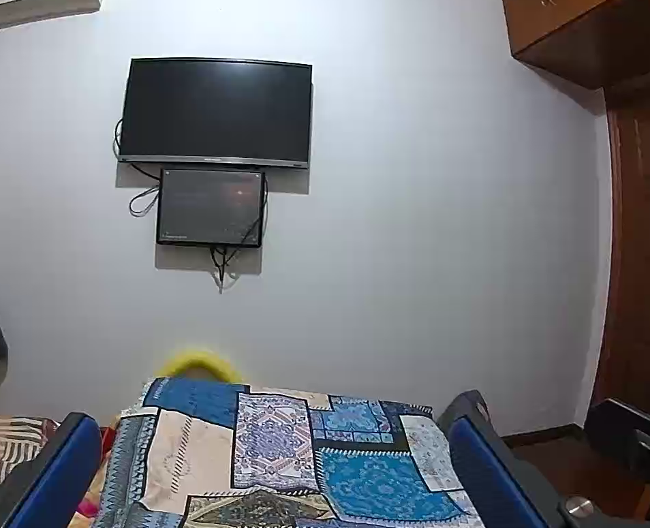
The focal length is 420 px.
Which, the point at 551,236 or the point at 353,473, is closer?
the point at 353,473

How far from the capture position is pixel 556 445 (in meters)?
1.93

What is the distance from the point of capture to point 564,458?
1.80m

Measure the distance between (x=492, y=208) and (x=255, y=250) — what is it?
1101 millimetres

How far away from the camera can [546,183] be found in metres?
1.91

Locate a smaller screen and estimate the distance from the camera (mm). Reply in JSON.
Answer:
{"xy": [210, 207], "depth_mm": 1488}

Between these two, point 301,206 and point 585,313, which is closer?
point 301,206

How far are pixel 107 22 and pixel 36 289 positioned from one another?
119.7 centimetres

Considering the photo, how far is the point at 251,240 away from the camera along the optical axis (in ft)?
5.02

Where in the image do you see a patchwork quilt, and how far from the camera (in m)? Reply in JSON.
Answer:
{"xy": [274, 506], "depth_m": 0.563}

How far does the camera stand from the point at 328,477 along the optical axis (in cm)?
75.5

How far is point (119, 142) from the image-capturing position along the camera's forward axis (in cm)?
140.5

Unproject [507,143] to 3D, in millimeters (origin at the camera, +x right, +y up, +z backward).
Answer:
(899, 594, -1851)

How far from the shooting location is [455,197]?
1792 millimetres

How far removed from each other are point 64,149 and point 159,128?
43.2 centimetres

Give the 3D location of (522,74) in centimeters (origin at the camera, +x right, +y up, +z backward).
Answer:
(105.5, 100.2, -187.1)

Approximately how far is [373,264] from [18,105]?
66.46 inches

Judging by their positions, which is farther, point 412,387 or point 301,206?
point 412,387

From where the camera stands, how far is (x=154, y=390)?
2.815 feet

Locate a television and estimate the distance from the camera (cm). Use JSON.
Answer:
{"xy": [217, 113], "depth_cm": 148.3}
